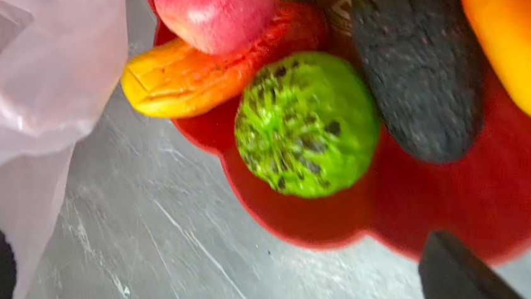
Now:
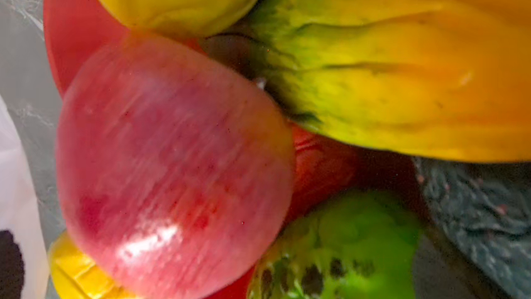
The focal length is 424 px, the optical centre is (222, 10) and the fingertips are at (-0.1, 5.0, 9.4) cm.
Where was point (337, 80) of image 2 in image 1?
out of view
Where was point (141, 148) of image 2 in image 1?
out of view
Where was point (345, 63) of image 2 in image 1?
out of view
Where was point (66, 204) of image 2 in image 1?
out of view
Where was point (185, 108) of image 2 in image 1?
out of view
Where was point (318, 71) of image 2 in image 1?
out of view
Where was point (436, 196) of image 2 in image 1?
[357, 30]
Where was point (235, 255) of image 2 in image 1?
[242, 7]
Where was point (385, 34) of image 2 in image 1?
out of view
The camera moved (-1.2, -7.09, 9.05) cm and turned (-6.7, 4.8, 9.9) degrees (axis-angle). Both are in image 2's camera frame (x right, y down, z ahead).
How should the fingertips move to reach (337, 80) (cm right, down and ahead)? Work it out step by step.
In image 1: out of view, so can't triangulate
Estimated depth ≈ 9.1 cm
Right of the camera = (x - centre x) × depth / focal length = (337 - 222) × 9.1 / 424 = 2.5 cm
Down from the camera = (y - centre y) × depth / focal length = (80 - 10) × 9.1 / 424 = 1.5 cm
Offset = (right, down, depth) - fingertips = (2.5, 1.5, 9.1) - (-0.1, 5.0, 9.4) = (2.6, -3.5, -0.3) cm
Between the fingers? no
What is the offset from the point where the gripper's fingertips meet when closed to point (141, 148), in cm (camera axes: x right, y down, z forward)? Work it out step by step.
In image 1: out of view, so can't triangulate
Estimated depth ≈ 8.6 cm
Right of the camera ≈ -1.7 cm
Down from the camera ≈ 2.6 cm
Offset = (right, down, depth) - fingertips = (-1.7, 2.6, 8.6) - (-0.1, 5.0, 9.4) = (-1.6, -2.4, -0.8) cm
Between the fingers? no
